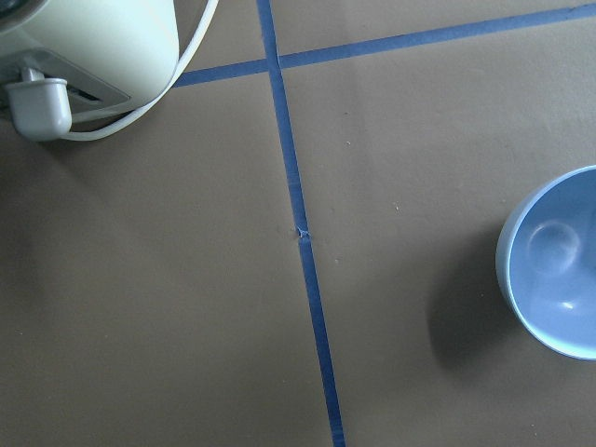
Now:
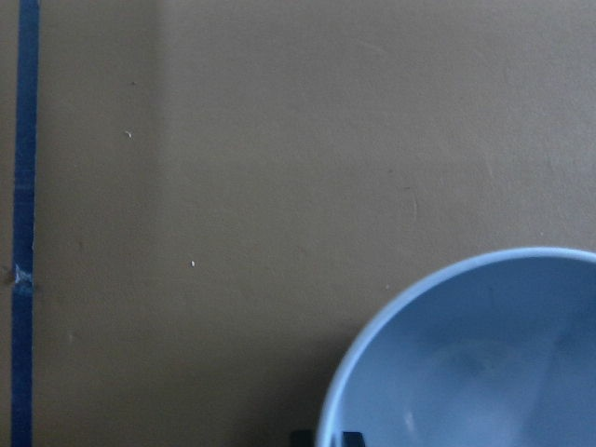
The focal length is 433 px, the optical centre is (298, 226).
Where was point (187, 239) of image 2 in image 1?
[392, 195]
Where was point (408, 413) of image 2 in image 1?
[526, 263]
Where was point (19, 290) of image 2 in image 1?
[302, 241]
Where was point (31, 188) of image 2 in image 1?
[298, 183]
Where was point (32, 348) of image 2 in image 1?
[316, 271]
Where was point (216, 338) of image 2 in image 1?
[417, 245]
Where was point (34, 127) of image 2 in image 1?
[293, 148]
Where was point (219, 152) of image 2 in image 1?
[401, 144]
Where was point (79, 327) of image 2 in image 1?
[340, 254]
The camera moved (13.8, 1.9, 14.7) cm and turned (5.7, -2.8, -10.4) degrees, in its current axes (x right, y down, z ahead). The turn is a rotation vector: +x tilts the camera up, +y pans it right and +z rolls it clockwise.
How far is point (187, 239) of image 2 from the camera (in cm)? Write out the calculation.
Match in image 1: (392, 195)
Lens distortion: small
With the camera's turn undone = (392, 195) rotated by (-5.7, 2.8, 10.4) degrees = (414, 257)
Disparity in x = 414 - 187 = 227 px
Pixels from centre = 414 - 298 = 116 px
Depth = (focal length * move right - pixels from centre * move ahead) / disparity = (433 * 13.8 - 116 * 14.7) / 227 = (5975.4 - 1705.2) / 227 = 4270.2 / 227 = 18.8 cm
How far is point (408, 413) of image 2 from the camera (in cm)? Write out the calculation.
Match in image 1: (526, 263)
Lens distortion: small
With the camera's turn undone = (526, 263) rotated by (-5.7, 2.8, 10.4) degrees = (543, 353)
Disparity in x = 543 - 408 = 135 px
Pixels from centre = 543 - 298 = 245 px
Depth = (focal length * move right - pixels from centre * move ahead) / disparity = (433 * 13.8 - 245 * 14.7) / 135 = (5975.4 - 3601.5) / 135 = 2373.9 / 135 = 17.6 cm
